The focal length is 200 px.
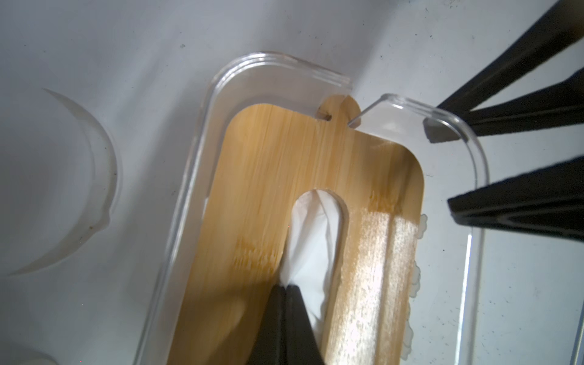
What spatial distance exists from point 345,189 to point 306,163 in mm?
22

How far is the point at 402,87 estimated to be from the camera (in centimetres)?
21.2

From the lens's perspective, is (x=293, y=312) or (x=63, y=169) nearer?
(x=293, y=312)

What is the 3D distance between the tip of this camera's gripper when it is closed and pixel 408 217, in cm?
6.8

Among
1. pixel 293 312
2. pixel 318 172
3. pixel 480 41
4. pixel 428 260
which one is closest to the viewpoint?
pixel 293 312

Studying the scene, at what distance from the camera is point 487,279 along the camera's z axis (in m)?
0.21

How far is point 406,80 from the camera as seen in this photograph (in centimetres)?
21.4

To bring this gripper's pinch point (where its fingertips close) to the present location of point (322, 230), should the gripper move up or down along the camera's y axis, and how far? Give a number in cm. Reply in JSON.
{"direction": "up", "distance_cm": 2.7}

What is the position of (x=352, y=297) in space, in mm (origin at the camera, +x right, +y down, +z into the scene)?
(29, 51, 93)

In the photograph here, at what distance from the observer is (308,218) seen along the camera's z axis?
96 mm

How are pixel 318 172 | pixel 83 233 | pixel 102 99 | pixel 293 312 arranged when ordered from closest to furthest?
pixel 293 312, pixel 318 172, pixel 83 233, pixel 102 99

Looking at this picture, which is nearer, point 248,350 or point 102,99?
point 248,350

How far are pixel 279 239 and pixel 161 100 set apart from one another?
155 millimetres

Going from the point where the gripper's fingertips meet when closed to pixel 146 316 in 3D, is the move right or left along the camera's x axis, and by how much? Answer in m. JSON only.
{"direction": "left", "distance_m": 0.107}

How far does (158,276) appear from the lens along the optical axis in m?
0.16

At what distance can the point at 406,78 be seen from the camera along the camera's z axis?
0.21m

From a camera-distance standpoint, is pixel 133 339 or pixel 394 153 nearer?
pixel 394 153

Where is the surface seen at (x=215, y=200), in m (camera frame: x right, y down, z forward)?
(-0.033, 0.009, 0.092)

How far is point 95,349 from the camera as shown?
14.8 centimetres

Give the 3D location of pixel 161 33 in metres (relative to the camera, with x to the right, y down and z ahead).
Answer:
(-0.110, -0.117, 0.176)

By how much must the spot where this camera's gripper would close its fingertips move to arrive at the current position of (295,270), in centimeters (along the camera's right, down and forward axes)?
(0.3, -1.2, -0.5)

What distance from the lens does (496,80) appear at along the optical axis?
0.09 meters

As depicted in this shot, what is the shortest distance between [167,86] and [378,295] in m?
0.20

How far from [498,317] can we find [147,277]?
33.3 centimetres

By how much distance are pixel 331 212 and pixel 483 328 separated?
0.24m

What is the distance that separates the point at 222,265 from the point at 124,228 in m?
0.12

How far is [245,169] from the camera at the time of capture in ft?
0.31
